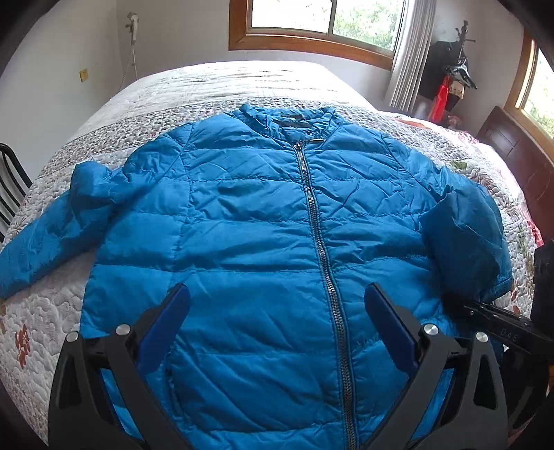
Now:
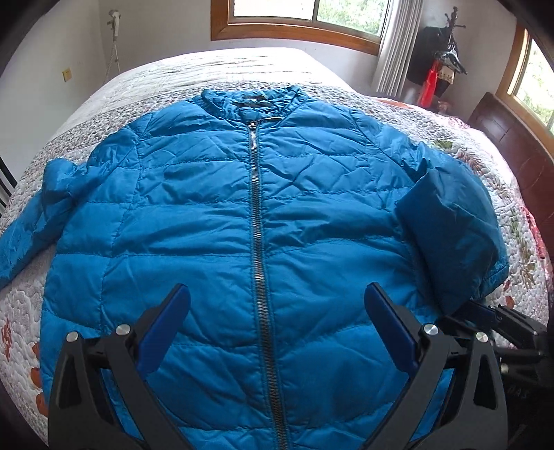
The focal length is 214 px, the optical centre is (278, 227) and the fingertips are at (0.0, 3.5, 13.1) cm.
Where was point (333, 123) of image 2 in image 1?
[368, 148]
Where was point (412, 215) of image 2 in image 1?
[434, 234]
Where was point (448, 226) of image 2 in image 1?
[460, 244]
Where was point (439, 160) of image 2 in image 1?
[459, 183]
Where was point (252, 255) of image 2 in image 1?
[321, 270]
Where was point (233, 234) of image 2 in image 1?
[304, 251]
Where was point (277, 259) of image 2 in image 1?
[344, 273]
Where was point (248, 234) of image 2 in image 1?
[314, 252]
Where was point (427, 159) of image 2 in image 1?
[450, 185]
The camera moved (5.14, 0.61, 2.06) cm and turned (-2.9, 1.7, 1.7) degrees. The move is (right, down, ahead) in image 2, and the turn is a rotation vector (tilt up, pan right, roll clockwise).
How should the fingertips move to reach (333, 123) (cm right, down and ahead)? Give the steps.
Same point in image 1: (368, 148)
Lens distortion: too large to triangulate
Depth by eye ≈ 27.8 cm
Right of the camera ≈ 8.0 cm
Down from the camera ≈ -15.2 cm
Offset = (right, down, depth) - fingertips = (8.0, -15.2, 27.8) - (0.0, 3.5, 13.1) = (8.0, -18.7, 14.7) cm
Between the fingers? no
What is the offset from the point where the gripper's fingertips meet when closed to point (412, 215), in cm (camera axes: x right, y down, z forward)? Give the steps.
Same point in image 1: (434, 234)
Lens distortion: too large to triangulate
Depth by eye ≈ 16.8 cm
Right of the camera ≈ 12.3 cm
Down from the camera ≈ -1.2 cm
Offset = (right, down, depth) - fingertips = (12.3, -1.2, 16.8) - (0.0, 3.5, 13.1) = (12.3, -4.7, 3.7) cm
Between the fingers? no
